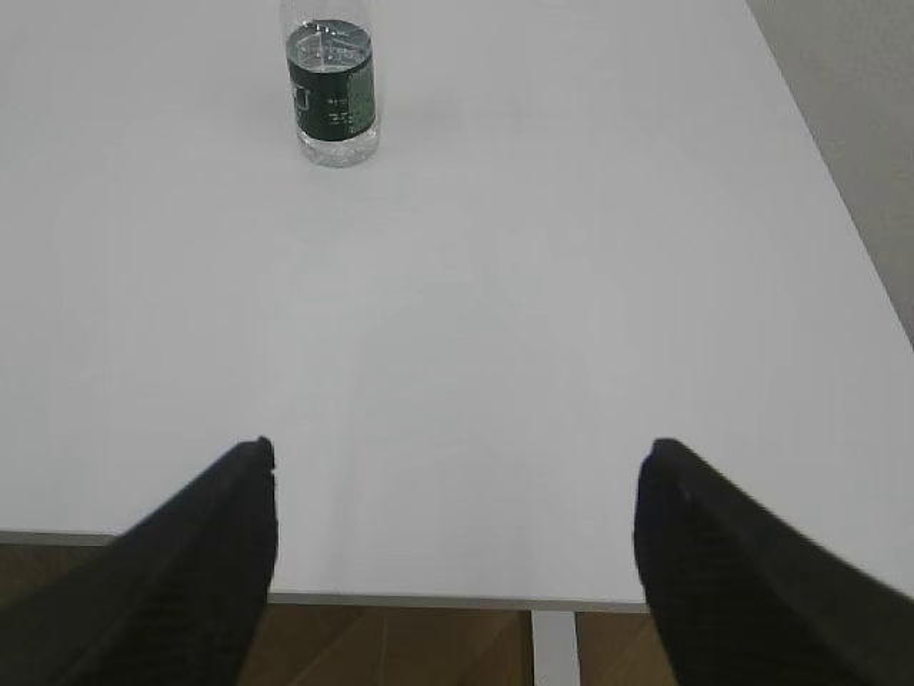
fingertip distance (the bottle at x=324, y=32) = 391mm
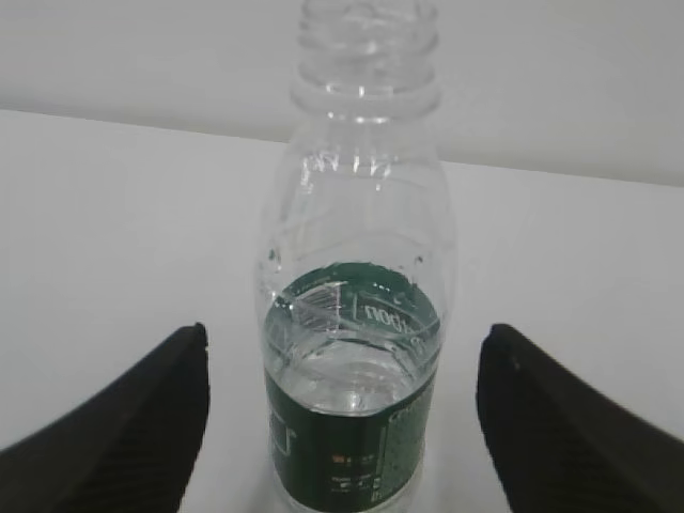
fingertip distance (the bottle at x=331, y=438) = 43mm
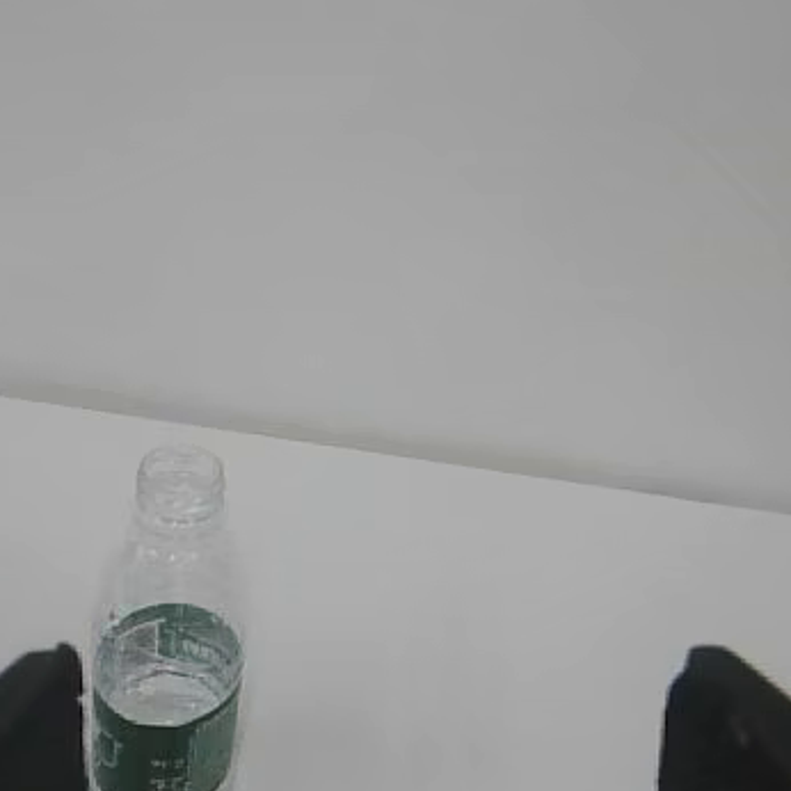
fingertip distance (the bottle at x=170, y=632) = 297mm
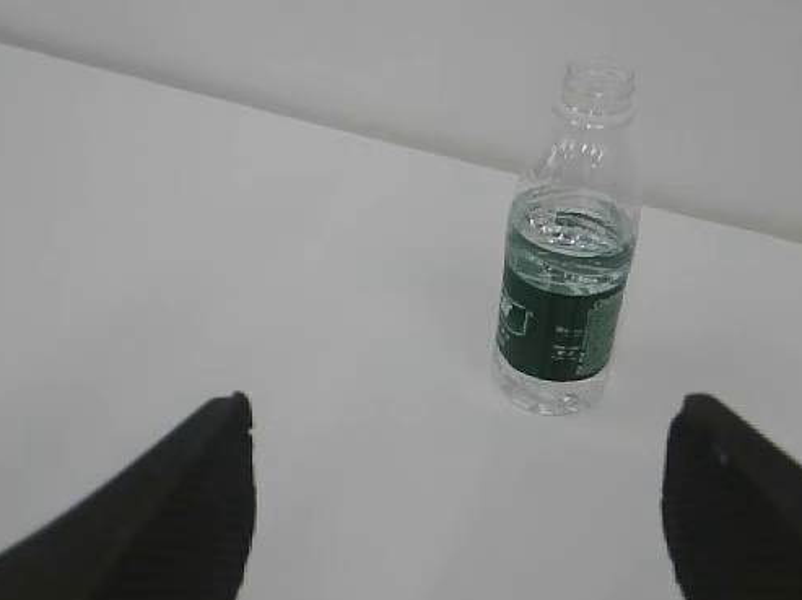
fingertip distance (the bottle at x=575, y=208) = 237mm
